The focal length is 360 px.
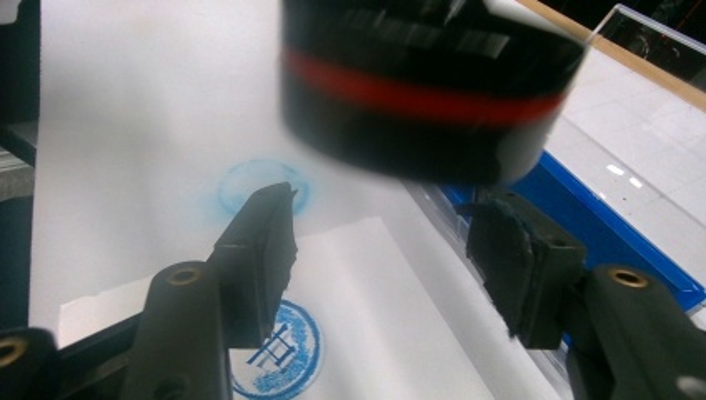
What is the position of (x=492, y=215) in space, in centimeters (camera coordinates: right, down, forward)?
(3.6, 0.4, 9.4)

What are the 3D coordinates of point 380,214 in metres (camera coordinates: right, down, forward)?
(0.015, 0.008, 0.198)

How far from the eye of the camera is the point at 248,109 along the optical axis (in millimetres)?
244

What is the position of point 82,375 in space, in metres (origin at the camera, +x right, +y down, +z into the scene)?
(-0.045, 0.029, 0.060)

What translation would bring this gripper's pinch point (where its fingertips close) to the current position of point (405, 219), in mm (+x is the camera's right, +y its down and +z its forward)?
(20, 4, 85)

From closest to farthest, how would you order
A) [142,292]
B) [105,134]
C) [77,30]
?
[142,292] < [105,134] < [77,30]

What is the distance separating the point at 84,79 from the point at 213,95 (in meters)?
0.086

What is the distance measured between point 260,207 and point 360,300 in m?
0.092

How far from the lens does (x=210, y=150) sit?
0.214m

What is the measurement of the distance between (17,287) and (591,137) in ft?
1.165

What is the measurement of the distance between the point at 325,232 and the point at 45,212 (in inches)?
5.29

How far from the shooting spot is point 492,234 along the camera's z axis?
0.308 feet

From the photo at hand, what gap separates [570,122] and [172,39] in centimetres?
32.5

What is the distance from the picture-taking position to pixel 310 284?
0.165 metres

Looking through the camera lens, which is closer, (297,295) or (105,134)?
(297,295)

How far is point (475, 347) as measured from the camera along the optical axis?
155mm

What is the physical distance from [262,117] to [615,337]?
0.730ft

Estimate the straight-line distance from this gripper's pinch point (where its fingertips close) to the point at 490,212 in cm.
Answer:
3.3

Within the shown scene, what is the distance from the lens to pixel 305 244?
0.589 feet

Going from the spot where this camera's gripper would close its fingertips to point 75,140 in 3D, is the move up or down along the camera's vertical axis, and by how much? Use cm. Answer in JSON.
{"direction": "up", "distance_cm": 4.0}

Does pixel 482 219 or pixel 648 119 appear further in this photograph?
pixel 648 119

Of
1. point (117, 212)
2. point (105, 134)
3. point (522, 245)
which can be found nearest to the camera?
point (522, 245)

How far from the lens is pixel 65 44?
265mm

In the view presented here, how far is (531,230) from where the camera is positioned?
0.253ft

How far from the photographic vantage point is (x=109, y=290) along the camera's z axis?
0.498 ft

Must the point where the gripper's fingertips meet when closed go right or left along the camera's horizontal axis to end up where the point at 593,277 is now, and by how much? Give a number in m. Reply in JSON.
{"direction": "right", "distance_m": 0.036}

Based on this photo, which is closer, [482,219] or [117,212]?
[482,219]
